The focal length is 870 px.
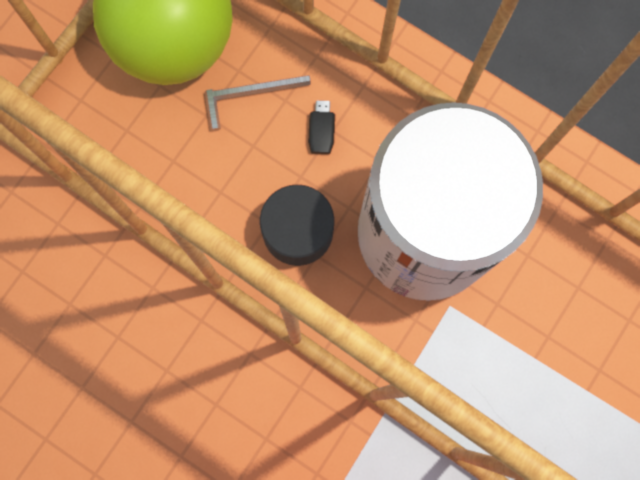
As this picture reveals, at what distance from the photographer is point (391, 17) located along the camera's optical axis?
0.427 metres

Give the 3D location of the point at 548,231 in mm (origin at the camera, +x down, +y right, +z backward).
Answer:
(-5, 125, -478)

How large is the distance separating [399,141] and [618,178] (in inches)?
6.82

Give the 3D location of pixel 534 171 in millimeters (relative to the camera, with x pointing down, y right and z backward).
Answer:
(-29, 91, -369)

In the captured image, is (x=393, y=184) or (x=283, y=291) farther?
(x=393, y=184)

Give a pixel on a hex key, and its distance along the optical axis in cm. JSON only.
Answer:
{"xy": [247, 90], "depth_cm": 48.5}

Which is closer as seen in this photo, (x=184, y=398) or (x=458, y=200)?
(x=458, y=200)

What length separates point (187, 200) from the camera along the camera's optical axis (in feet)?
1.572

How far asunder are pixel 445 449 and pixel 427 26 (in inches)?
33.37

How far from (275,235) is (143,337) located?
0.091 metres

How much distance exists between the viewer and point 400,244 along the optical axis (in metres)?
0.366

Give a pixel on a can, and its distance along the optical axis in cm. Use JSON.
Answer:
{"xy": [447, 200], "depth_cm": 36.7}

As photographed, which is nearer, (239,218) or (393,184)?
(393,184)

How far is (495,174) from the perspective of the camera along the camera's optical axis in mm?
369

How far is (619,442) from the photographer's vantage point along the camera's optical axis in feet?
1.495

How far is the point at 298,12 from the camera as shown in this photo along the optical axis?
0.491 meters

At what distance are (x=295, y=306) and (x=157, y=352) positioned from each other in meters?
0.215

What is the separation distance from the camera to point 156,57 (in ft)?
1.442

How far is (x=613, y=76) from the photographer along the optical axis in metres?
0.348
